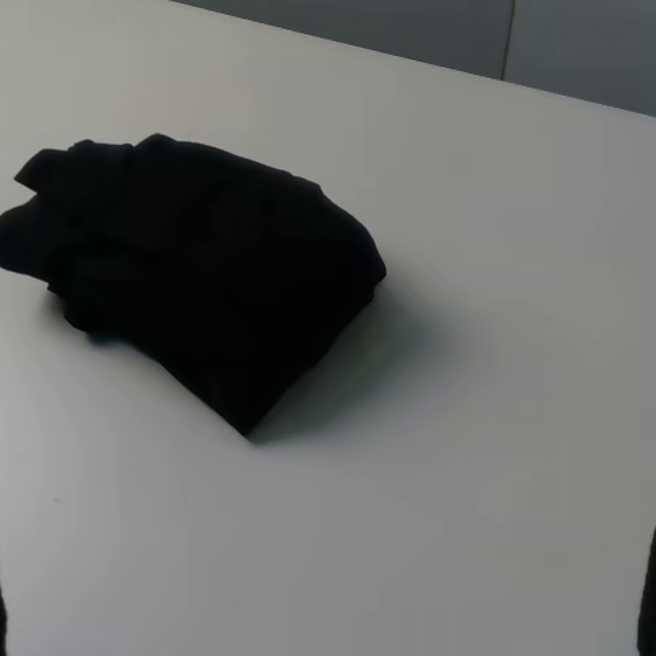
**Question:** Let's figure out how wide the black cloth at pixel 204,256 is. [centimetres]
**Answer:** 12.7

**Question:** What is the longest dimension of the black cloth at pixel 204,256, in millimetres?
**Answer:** 224

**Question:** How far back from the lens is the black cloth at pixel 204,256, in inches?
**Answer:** 18.0

